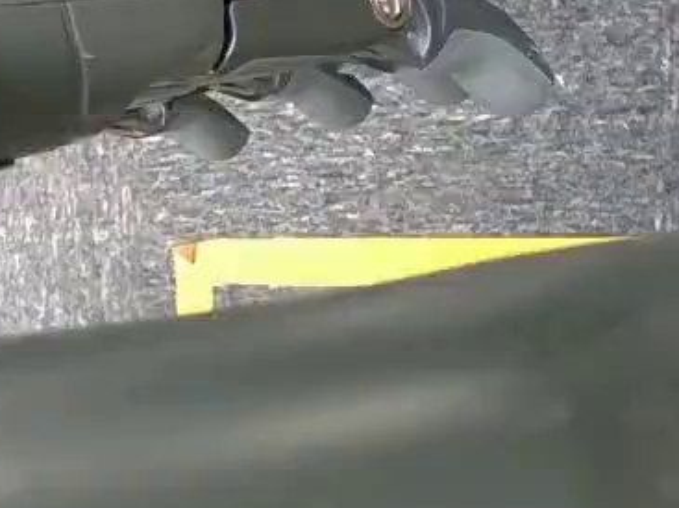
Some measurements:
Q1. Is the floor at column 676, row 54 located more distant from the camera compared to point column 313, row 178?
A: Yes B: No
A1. B: No

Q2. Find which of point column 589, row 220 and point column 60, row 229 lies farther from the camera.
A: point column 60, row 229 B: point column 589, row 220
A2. A: point column 60, row 229

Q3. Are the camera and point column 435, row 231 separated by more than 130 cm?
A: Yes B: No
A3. B: No

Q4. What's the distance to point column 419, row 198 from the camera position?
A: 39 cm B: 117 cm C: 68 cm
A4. C: 68 cm

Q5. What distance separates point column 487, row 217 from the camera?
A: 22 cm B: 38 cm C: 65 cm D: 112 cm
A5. C: 65 cm

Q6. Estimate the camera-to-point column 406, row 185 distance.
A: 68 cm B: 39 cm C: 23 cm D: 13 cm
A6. A: 68 cm

